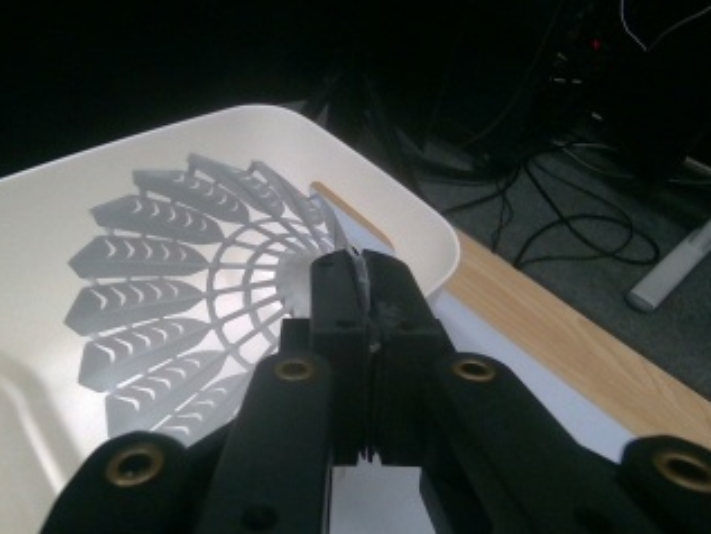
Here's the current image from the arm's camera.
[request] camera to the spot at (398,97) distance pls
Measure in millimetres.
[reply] 1508 millimetres
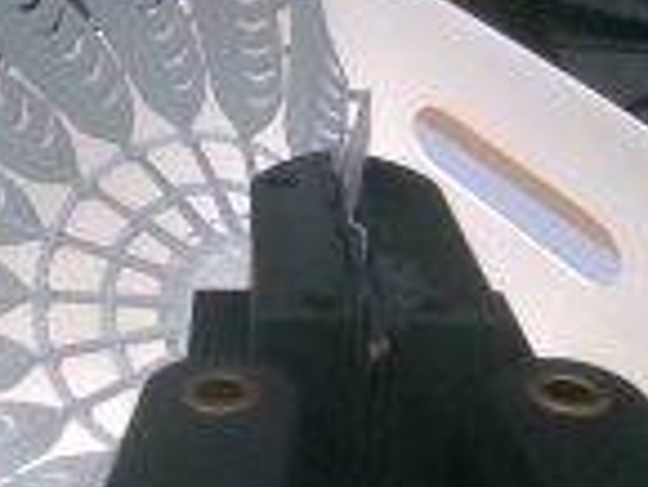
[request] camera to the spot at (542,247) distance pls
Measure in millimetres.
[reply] 313 millimetres
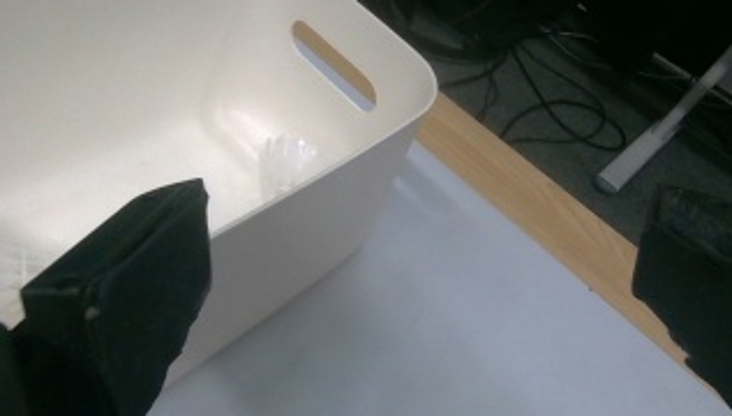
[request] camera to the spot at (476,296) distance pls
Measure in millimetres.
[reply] 359 millimetres
